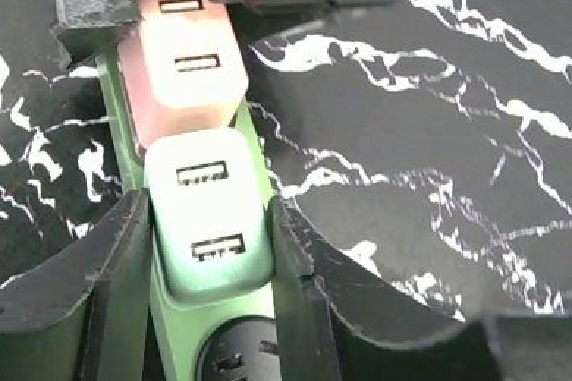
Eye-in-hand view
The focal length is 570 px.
**Please tell me how long the socket at (214, 252) is.**
4.0cm.

**Looking at the socket at (214, 252), how wide is it?**
2.6cm.

